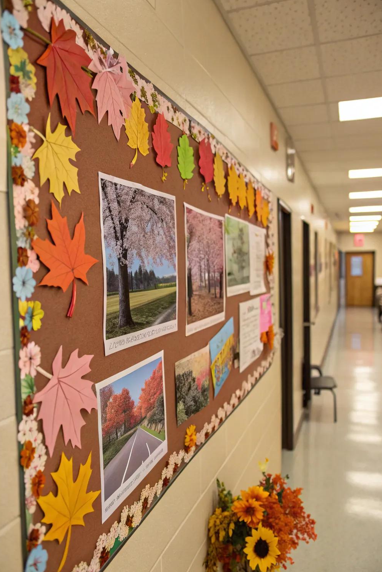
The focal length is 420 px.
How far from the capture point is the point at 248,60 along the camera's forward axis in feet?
8.01

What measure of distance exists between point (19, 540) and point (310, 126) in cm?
376

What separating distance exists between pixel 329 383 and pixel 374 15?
3921 mm

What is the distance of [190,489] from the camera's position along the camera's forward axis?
150cm

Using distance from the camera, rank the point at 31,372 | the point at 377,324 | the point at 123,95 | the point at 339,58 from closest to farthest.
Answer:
the point at 31,372
the point at 123,95
the point at 339,58
the point at 377,324

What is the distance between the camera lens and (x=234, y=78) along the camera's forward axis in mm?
2144

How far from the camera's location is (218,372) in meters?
1.76

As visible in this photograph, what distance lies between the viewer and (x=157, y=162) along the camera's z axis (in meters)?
1.20

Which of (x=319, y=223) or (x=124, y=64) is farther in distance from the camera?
(x=319, y=223)

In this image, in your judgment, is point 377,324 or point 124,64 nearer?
point 124,64

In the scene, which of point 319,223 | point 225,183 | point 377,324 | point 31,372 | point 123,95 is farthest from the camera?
point 377,324

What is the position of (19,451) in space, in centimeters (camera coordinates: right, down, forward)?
(-29, 28, 71)

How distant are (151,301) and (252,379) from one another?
1428 mm

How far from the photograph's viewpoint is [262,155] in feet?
9.01

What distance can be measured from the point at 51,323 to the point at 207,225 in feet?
3.10

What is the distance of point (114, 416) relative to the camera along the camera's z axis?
1000 millimetres

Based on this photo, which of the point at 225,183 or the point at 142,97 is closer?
the point at 142,97

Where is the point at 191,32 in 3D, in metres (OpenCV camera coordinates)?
(0.00, -0.93, 1.53)

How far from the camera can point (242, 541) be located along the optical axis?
1.61 meters

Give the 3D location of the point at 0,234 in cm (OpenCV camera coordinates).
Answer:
(-31, -8, 67)

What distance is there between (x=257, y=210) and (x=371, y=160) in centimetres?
310

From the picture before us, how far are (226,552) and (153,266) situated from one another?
3.99 feet

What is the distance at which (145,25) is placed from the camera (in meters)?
1.17
